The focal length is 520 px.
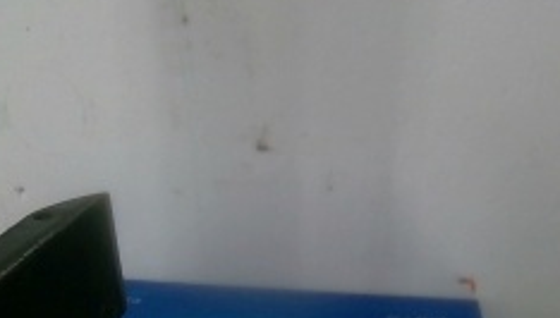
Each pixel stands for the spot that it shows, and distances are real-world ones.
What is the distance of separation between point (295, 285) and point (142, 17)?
168mm

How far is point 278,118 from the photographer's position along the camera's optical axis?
0.278 metres

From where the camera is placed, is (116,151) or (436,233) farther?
(116,151)

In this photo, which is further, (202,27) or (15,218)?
(15,218)

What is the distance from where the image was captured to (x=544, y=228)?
0.851 ft

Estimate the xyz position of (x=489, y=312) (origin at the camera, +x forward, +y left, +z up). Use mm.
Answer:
(276, -117, -85)

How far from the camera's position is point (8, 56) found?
30.5 cm

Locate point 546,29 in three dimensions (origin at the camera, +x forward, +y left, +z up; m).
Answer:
(0.239, -0.126, 0.061)

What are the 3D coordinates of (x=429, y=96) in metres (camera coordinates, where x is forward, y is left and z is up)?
(0.258, -0.075, 0.031)

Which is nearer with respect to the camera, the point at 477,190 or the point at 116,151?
the point at 477,190

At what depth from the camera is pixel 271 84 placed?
275 mm

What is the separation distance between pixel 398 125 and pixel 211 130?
3.95 inches

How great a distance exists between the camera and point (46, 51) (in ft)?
0.981

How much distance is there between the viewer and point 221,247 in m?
0.304

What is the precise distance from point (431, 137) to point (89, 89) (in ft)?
0.616

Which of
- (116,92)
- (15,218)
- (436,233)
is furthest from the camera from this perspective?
(15,218)

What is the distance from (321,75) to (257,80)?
34 millimetres

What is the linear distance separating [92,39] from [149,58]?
0.033 m

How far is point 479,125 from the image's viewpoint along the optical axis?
10.06 inches

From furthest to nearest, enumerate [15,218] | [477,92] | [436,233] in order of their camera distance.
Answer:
1. [15,218]
2. [436,233]
3. [477,92]

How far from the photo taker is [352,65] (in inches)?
10.36

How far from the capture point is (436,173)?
0.872ft

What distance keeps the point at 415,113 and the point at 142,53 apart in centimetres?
14.7
